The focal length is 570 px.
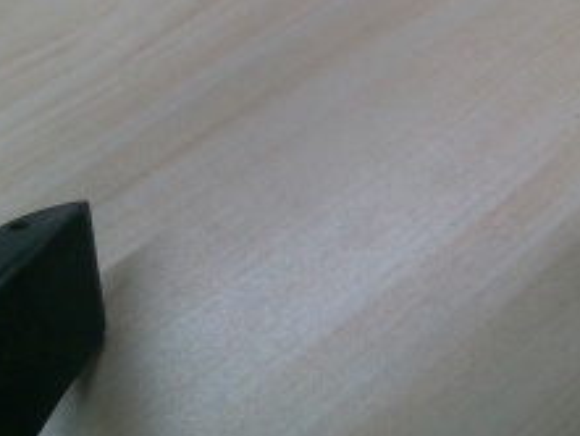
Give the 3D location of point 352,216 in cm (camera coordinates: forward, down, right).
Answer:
(10.9, 0.0, 1.2)

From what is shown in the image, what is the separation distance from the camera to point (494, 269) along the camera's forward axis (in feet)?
0.34

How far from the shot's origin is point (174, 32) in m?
0.13

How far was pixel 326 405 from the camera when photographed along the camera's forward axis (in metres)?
0.10

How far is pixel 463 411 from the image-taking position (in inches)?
3.74

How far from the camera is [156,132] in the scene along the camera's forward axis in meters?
0.12

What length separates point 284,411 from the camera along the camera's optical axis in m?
0.10

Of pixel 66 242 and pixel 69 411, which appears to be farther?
pixel 69 411

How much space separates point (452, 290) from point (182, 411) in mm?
51

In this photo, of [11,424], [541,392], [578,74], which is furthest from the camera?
[578,74]

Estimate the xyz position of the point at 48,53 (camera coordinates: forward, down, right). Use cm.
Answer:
(12.7, -3.7, -5.3)

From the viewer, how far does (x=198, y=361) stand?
0.10 m

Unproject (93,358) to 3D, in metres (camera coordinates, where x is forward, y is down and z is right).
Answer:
(0.101, 0.024, -0.034)

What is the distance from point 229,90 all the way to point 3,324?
0.231ft

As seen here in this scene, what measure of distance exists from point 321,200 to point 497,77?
48 millimetres

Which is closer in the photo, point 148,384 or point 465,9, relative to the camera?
point 148,384

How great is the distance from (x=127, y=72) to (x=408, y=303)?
77mm

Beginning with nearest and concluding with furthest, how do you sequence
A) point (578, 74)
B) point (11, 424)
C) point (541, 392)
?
point (11, 424) → point (541, 392) → point (578, 74)

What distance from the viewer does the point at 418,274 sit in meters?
0.10

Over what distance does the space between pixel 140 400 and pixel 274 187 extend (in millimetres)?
45

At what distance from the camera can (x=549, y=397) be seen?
95 millimetres

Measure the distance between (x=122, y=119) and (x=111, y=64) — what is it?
0.049 ft
